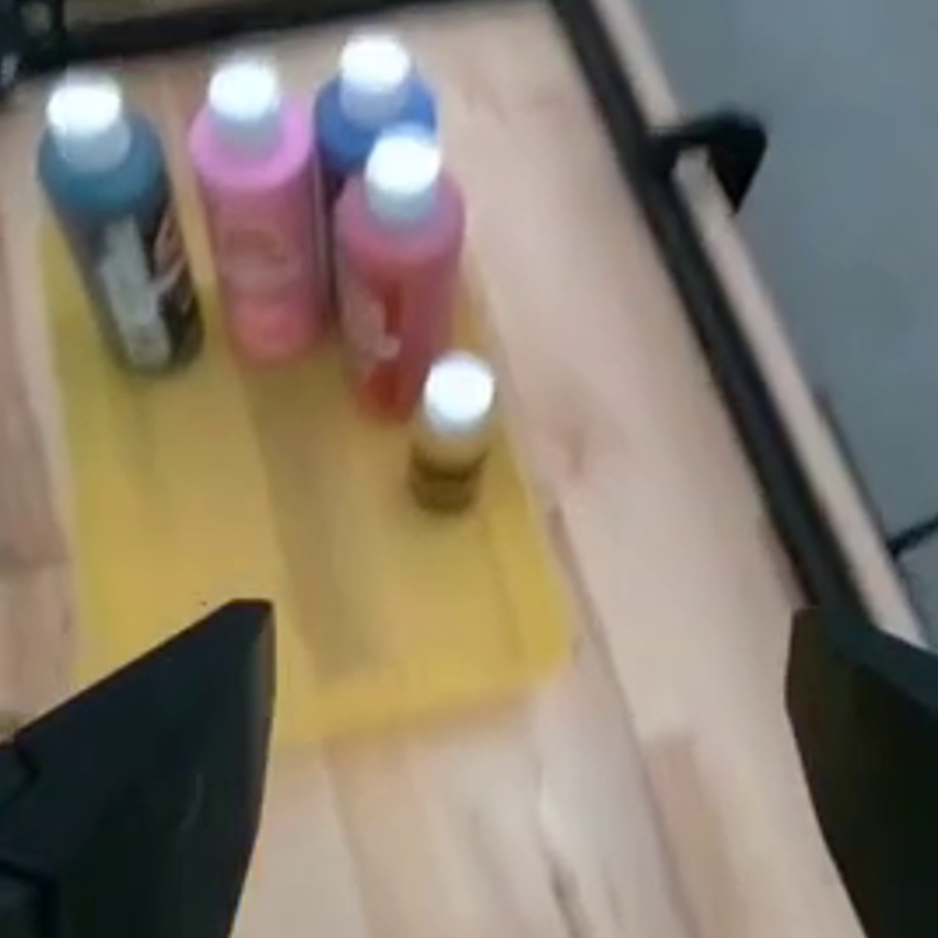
**If a grasp were aimed at the exact centre of this view, on which side of the gripper would the paint bottles near column 250, row 208 be, left or right?**
Left

**Cutting the print down the middle and keeping only the left piece, would you still have most of the paint bottles near column 250, row 208?**
Yes

